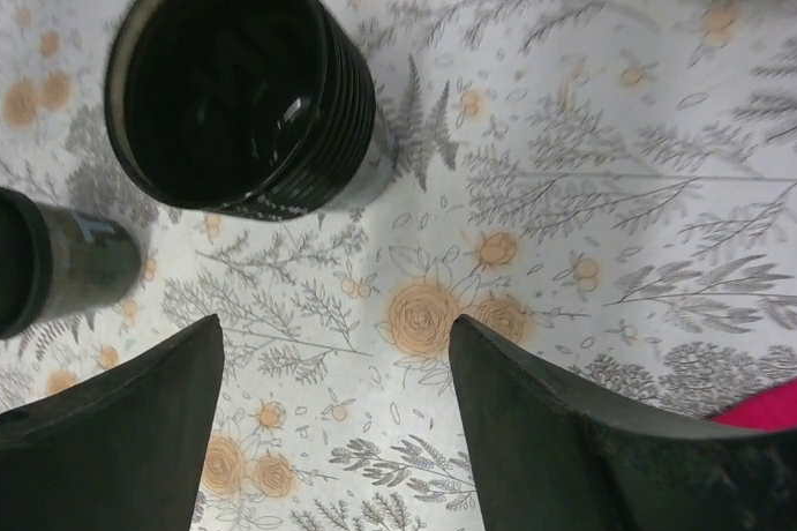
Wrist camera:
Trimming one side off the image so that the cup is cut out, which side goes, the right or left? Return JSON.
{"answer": "left"}

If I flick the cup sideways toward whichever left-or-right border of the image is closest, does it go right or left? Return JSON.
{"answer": "left"}

